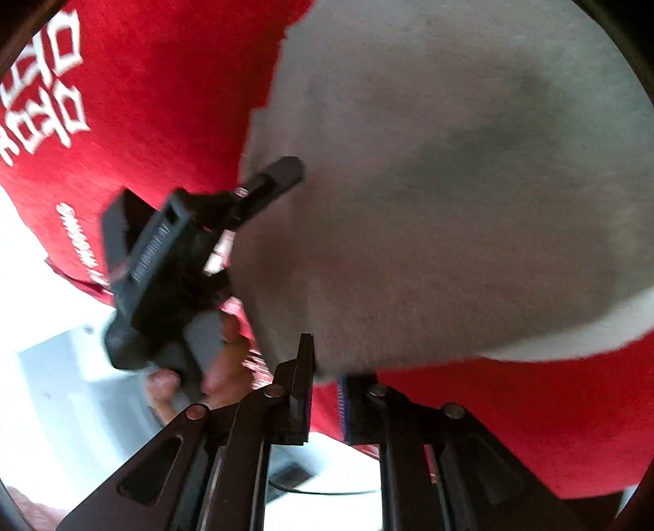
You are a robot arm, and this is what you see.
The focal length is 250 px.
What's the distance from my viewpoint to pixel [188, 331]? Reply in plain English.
Pixel [188, 331] sits 14.2 centimetres from the camera.

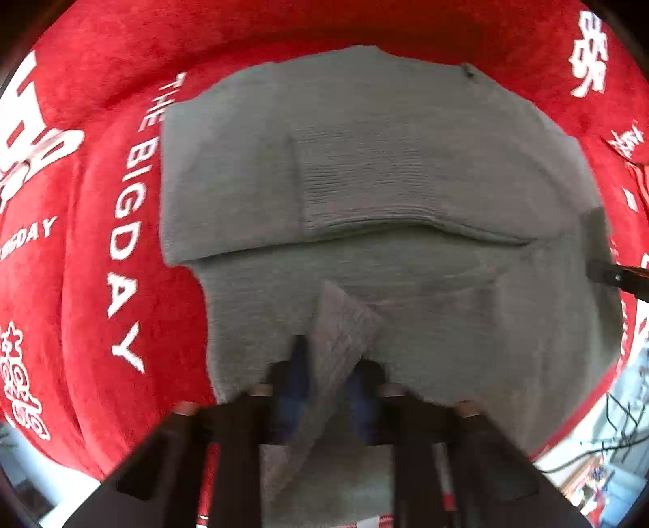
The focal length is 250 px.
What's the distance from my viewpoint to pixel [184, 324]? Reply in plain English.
Pixel [184, 324] sits 14.8 centimetres from the camera.

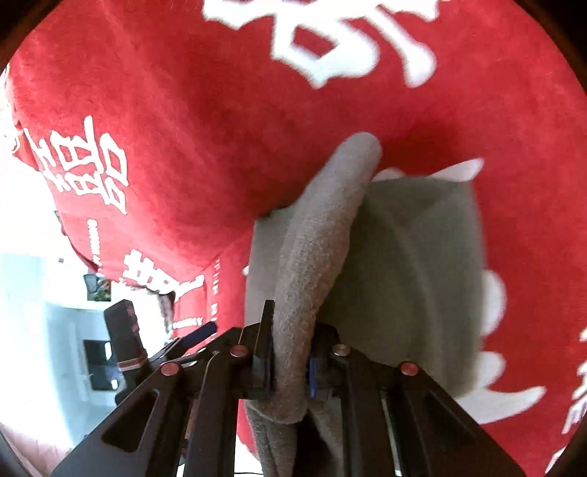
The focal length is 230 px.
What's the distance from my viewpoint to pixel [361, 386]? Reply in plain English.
Pixel [361, 386] sits 5.6 centimetres from the camera.

